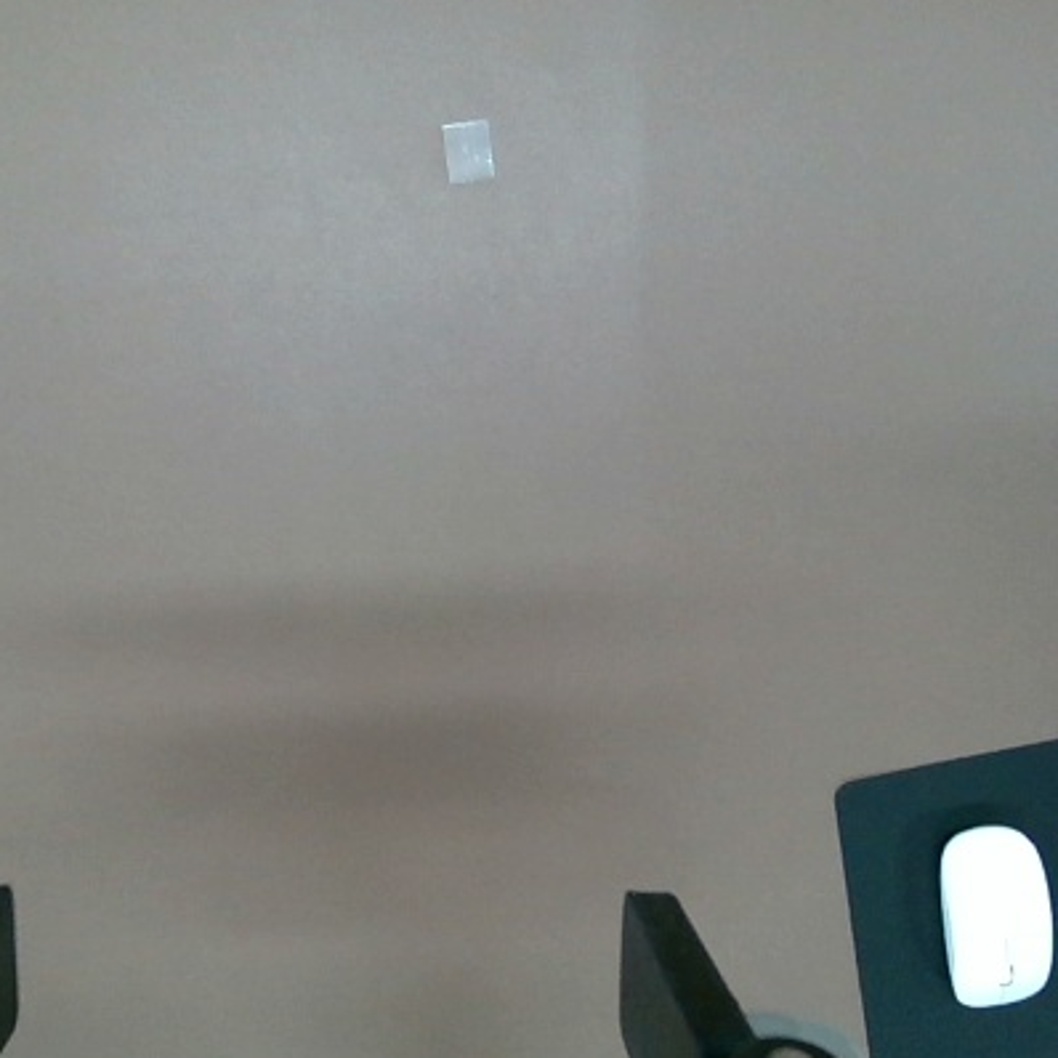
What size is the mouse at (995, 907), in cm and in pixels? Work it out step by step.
Real size ≈ 10.7 cm
Edge pixels: (990, 825), (1003, 1005)
Apparent size = √((1003 - 990)² + (1005 - 825)²) = 180 px
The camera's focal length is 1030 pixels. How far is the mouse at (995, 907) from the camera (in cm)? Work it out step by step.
Distance = focal length × real size / apparent size = 1030 × 10.7 / 180 = 61.2 cm
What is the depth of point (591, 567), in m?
0.569
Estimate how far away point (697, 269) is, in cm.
54.6
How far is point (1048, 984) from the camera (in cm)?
60.6
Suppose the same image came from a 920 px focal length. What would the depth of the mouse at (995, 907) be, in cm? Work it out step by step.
Distance = focal length × real size / apparent size = 920 × 10.7 / 180 = 54.7 cm
